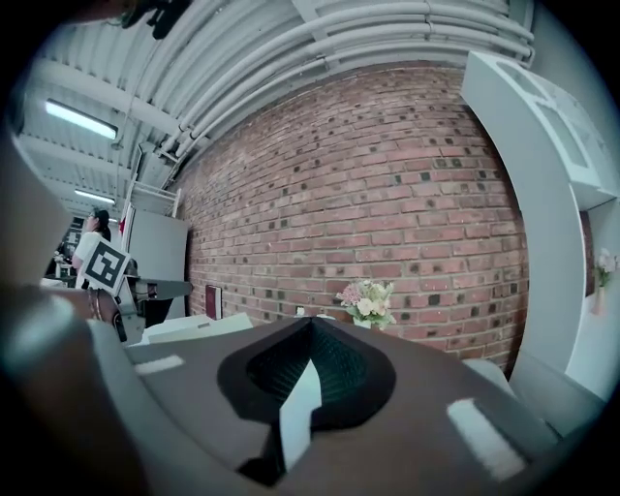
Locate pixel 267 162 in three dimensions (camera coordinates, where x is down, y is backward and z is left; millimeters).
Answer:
(-514, -823, 282)

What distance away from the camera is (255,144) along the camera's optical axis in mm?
920

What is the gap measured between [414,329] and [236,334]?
1.941 ft

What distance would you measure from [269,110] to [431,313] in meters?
1.65

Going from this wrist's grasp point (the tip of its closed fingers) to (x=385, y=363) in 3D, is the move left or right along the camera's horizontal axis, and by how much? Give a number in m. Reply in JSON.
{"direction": "right", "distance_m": 0.038}

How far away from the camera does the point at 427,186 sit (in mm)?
455

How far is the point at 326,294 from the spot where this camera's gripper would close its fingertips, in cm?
49.4

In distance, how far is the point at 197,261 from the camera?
105.6 cm

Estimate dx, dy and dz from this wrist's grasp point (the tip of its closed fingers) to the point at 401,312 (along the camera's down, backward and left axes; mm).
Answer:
(190, -342, -322)

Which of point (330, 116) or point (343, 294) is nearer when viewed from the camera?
point (343, 294)

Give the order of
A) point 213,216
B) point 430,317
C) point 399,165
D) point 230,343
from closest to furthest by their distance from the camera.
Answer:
point 230,343
point 430,317
point 399,165
point 213,216

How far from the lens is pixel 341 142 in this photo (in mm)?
628

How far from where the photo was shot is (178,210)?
1.48 m

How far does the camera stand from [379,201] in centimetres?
53.2

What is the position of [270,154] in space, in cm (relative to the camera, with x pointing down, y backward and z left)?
(-57.1, -82.5, 26.8)

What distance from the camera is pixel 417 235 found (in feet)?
1.51

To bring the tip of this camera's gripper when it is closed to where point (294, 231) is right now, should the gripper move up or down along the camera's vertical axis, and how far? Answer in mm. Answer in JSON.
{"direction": "up", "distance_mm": 115}

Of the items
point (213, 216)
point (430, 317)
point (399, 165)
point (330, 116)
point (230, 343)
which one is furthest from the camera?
point (213, 216)

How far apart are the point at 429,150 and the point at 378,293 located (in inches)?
24.30

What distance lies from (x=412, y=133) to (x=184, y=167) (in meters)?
2.83

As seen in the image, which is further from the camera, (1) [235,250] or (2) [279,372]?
(1) [235,250]

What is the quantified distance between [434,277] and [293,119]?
1.16 m

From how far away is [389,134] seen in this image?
1.745 feet

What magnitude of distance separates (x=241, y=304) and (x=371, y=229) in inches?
31.12

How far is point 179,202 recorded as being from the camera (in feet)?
4.96

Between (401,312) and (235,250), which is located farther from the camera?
(235,250)

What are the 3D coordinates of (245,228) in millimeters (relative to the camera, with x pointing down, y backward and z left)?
(-97, -821, 401)
